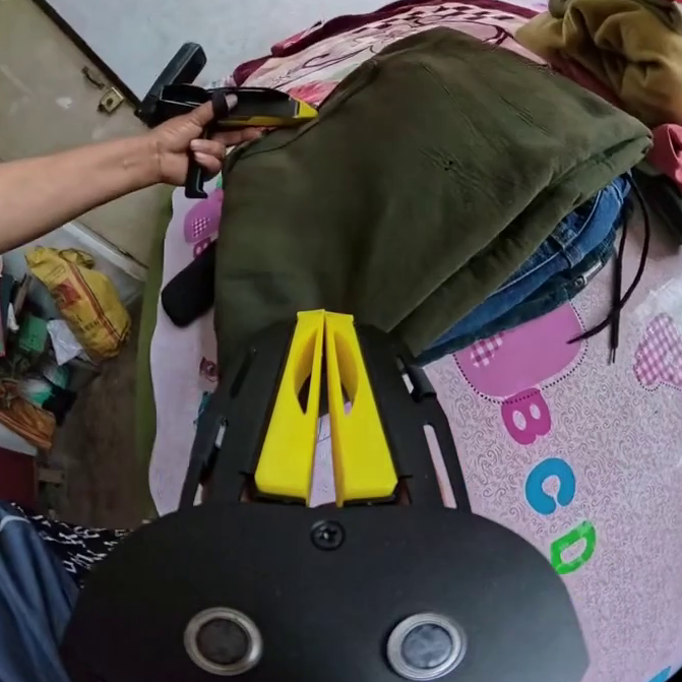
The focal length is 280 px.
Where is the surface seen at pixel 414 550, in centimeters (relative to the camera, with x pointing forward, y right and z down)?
(4.5, 1.4, 4.0)

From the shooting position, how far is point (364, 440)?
72mm

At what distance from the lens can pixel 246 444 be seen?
6.7 centimetres

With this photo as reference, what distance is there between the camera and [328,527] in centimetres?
5.0

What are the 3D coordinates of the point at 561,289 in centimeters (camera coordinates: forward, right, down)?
(21.6, 20.5, -4.2)

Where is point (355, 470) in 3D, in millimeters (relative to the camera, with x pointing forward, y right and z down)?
(65, 4, 31)

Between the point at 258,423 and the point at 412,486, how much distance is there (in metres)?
0.04

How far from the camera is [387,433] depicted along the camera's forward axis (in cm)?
7.3

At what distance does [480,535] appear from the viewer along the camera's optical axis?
47 millimetres

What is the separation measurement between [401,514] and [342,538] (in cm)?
1.3

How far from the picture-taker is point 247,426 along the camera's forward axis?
7.1 centimetres

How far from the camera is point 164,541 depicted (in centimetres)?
4.1

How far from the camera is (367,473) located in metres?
0.07

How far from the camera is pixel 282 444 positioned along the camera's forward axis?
0.07 m
